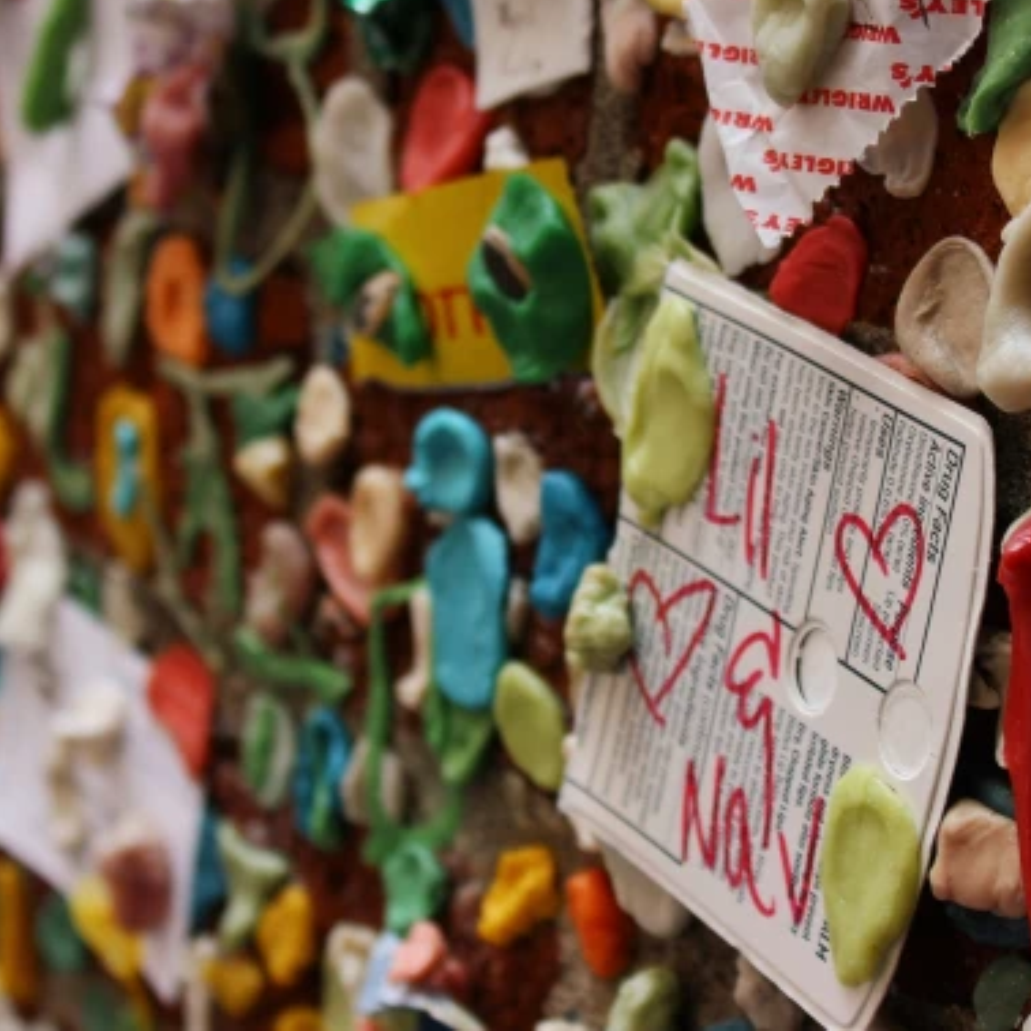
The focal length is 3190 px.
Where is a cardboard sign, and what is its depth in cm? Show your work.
Location: (443, 276)
Edge pixels: (410, 385), (489, 173)
Span in pixels = sqrt((489 - 410)**2 + (385 - 173)**2) = 226 px
Actual span ~ 3.8 cm
Depth = focal length * actual span / span in pixels = 3190 * 3.8 / 226 = 53.6 cm
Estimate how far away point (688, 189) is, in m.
0.49
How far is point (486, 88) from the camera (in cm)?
53.3
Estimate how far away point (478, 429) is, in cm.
53.6
